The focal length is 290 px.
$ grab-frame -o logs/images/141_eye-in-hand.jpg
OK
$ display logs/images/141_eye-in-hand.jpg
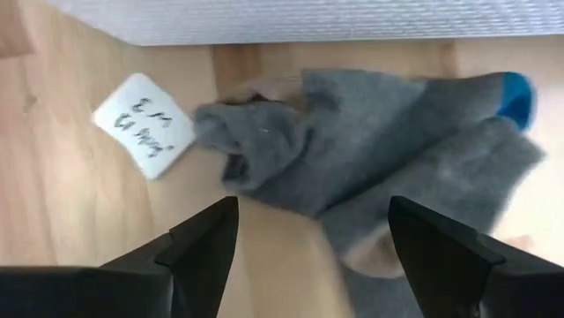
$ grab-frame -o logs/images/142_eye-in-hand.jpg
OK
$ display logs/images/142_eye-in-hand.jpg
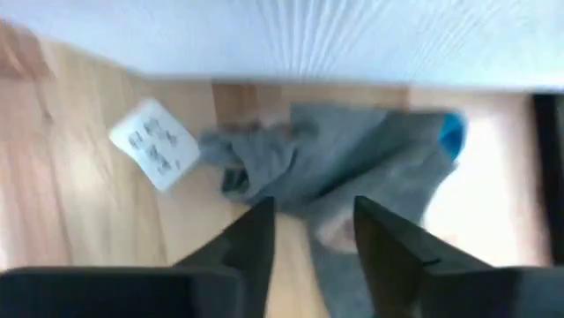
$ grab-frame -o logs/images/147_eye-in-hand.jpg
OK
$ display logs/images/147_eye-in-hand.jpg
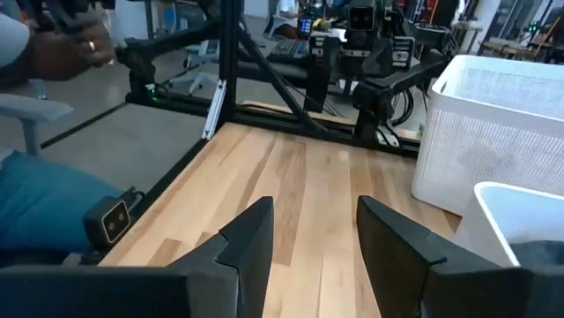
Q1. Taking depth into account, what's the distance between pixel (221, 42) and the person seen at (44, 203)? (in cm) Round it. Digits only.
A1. 58

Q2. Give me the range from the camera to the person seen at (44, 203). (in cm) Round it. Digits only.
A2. 68

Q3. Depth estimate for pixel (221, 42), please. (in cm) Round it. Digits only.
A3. 66

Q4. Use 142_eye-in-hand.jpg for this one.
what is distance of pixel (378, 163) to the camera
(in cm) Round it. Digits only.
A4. 17

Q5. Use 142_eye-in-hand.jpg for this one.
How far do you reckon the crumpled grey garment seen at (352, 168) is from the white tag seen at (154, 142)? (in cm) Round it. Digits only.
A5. 12

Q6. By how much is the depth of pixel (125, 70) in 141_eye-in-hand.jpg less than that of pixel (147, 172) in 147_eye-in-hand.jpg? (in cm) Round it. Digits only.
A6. 172

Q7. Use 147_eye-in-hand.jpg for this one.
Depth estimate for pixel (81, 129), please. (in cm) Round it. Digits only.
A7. 221

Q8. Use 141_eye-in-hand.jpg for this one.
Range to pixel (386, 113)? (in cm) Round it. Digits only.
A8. 13

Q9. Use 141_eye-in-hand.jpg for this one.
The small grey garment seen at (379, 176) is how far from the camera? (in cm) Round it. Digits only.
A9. 14

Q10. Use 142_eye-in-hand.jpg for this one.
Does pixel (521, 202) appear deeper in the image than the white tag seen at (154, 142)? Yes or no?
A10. yes

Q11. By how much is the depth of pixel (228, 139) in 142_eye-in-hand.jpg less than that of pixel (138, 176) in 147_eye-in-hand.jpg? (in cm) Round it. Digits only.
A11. 167

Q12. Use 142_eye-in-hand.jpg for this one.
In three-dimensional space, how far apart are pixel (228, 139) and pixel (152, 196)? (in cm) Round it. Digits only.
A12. 7

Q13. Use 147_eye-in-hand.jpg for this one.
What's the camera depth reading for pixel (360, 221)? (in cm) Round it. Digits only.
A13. 10

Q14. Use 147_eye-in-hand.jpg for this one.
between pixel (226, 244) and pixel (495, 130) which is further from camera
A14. pixel (495, 130)

